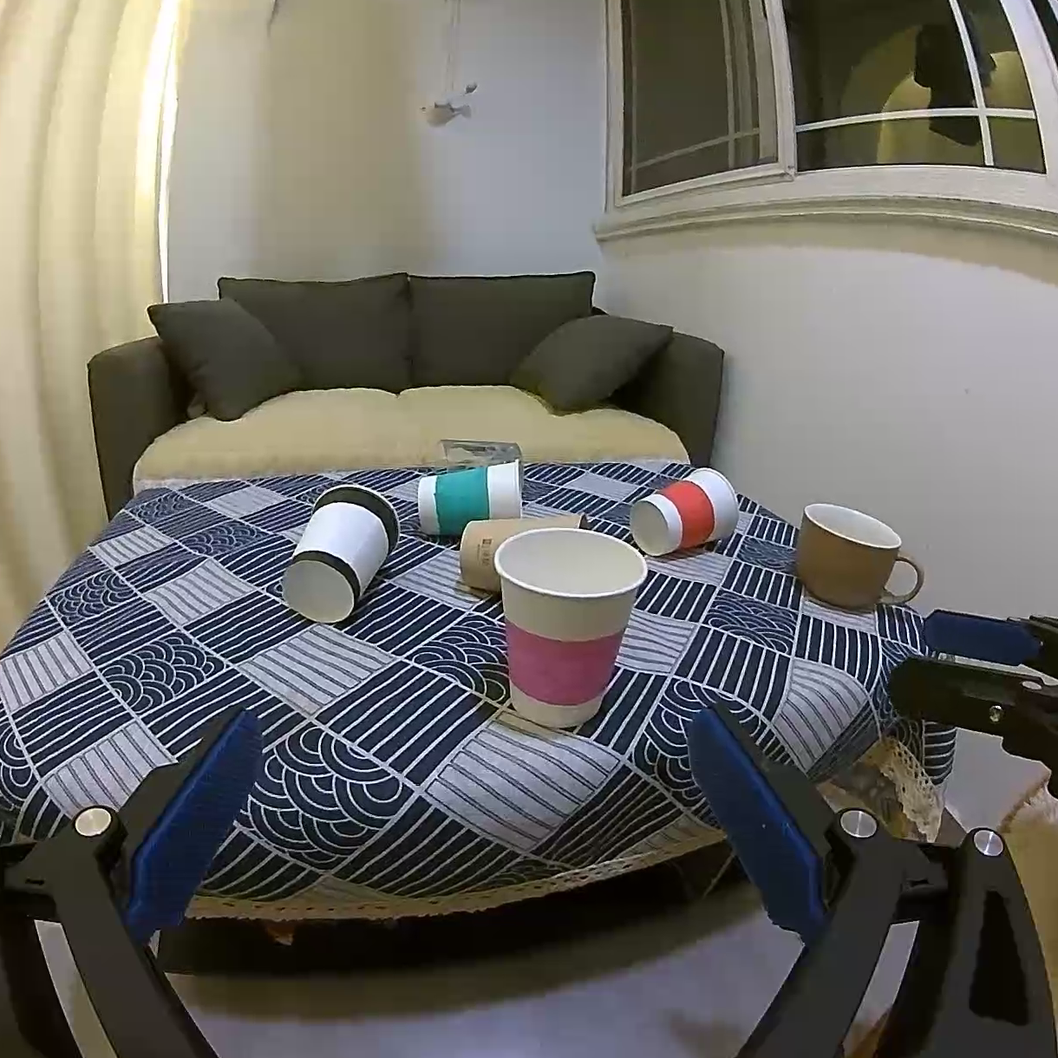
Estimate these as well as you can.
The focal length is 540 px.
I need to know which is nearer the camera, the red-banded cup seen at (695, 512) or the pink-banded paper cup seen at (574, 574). pink-banded paper cup
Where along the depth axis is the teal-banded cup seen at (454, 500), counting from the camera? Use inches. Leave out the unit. 18.4
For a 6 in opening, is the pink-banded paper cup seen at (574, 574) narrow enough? Yes
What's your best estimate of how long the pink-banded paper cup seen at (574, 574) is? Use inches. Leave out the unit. 4.2
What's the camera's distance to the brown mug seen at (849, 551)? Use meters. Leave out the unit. 0.365
